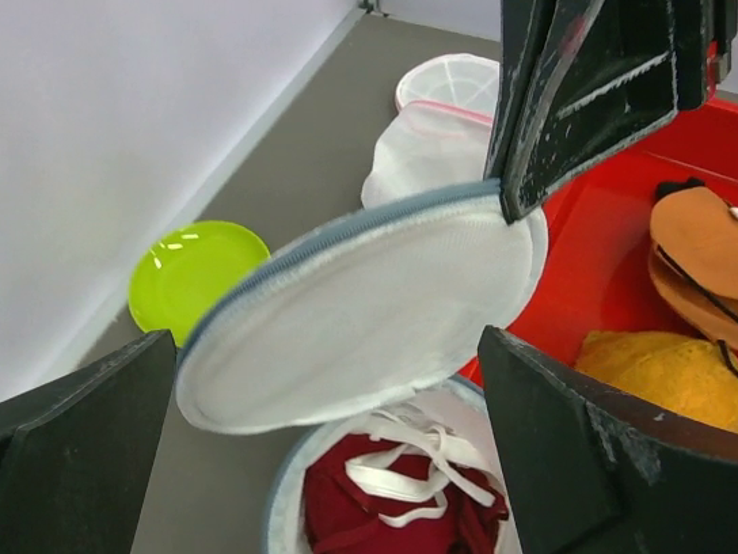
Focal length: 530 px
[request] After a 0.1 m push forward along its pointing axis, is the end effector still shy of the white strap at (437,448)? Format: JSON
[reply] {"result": false}
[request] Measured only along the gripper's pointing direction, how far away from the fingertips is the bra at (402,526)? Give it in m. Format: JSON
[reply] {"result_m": 0.013}
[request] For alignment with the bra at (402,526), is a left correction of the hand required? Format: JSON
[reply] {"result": false}
